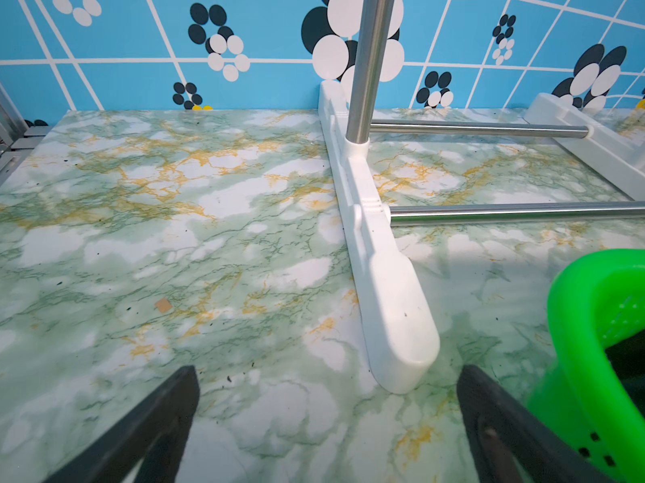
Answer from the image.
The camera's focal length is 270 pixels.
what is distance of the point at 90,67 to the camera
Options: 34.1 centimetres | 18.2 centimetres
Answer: 34.1 centimetres
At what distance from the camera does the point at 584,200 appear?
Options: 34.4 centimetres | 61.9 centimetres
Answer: 34.4 centimetres
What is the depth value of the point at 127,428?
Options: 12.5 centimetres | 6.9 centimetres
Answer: 6.9 centimetres
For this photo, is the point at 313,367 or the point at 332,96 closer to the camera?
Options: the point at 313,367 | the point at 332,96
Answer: the point at 313,367
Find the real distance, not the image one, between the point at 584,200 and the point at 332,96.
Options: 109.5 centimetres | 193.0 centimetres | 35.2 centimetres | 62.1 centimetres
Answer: 35.2 centimetres
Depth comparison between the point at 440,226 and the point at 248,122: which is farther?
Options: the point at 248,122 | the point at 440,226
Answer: the point at 248,122
